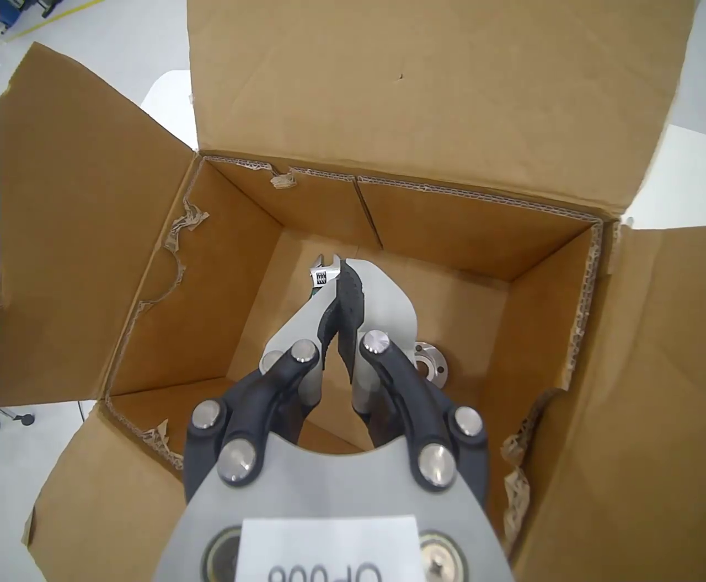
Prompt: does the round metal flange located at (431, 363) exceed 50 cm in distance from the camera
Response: No.

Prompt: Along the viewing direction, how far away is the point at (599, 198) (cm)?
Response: 12.0 cm.

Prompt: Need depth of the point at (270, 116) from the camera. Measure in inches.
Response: 7.2 in.

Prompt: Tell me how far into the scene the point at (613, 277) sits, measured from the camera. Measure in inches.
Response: 4.7 in.

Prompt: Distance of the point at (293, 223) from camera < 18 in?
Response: Yes.

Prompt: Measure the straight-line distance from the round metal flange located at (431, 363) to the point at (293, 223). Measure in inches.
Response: 9.0 in.

